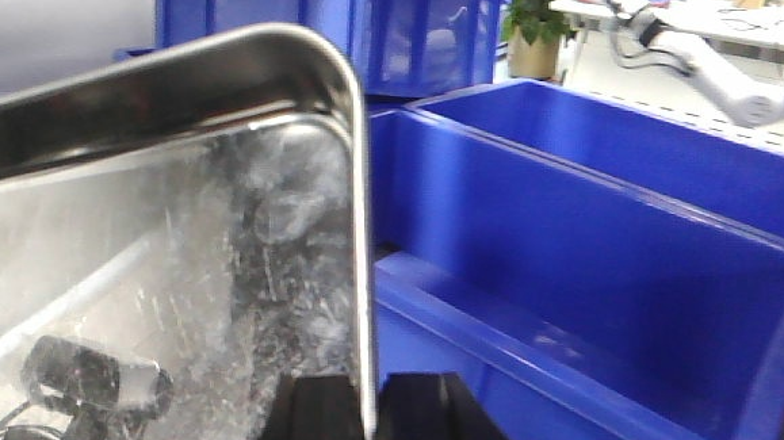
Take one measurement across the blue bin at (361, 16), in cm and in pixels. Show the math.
Actual size: about 47.1 cm
Opposite edges: (157, 16), (500, 16)
Size in pixels = 500 - 157 = 343 px
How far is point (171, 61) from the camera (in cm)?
18.8
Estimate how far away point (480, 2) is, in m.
0.92
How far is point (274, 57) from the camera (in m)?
0.18
